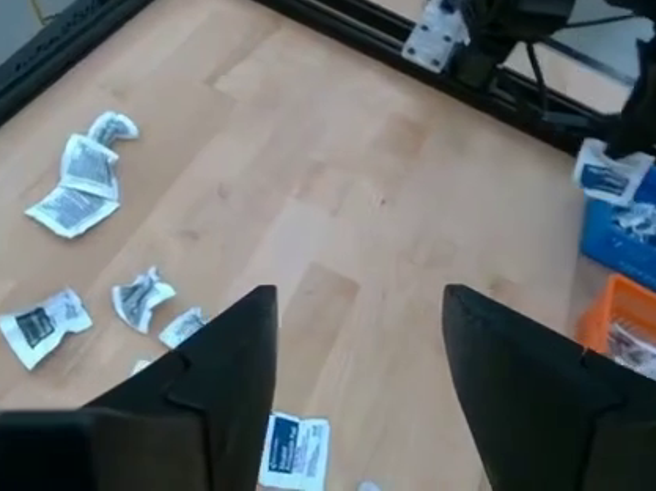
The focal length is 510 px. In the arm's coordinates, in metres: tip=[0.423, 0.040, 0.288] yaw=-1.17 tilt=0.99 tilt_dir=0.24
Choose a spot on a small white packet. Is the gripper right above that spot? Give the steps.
Small white packet: at (35, 328)
Where the gripper would land: (224, 487)
Gap right in the picture ~ -0.144 m
Gap up in the picture ~ 0.095 m
Picture right, in the arm's axes = (cos(yaw), sin(yaw)) = (cos(-1.17), sin(-1.17)) = (0.390, -0.921)
Picture up, in the arm's axes = (-sin(yaw), cos(yaw)) = (0.921, 0.390)
Move = gap right * picture right + gap up * picture up = -0.144 * (0.390, -0.921) + 0.095 * (0.921, 0.390) = (0.031, 0.170) m
Goal = tip + move = (0.423, 0.040) + (0.031, 0.170) = (0.454, 0.210) m
Distance to move = sqrt(0.031**2 + 0.170**2) = 0.173 m
Lined up (within 0.02 m)? 0.173 >= 0.02, so no
